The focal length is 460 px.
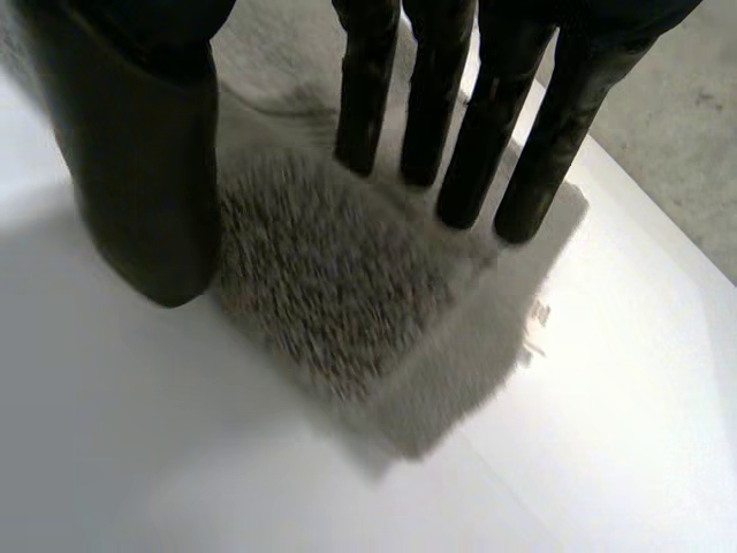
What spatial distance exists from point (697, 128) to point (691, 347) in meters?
0.336

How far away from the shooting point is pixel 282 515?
122mm

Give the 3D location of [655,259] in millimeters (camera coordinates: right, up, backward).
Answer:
(250, 11, -385)

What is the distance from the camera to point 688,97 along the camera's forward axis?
50.7 cm

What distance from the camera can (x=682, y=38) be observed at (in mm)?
489

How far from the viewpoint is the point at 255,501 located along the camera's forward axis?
0.121 meters

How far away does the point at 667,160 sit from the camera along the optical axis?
541 millimetres

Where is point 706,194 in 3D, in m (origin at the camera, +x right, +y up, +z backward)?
(0.408, 0.094, -0.536)

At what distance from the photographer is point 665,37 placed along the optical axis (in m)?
0.495

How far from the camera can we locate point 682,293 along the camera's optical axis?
380 mm

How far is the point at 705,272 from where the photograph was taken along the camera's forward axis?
49.7cm

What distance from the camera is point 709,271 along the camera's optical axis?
52.1 centimetres

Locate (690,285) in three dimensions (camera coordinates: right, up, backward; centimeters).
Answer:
(30.1, -1.1, -41.4)
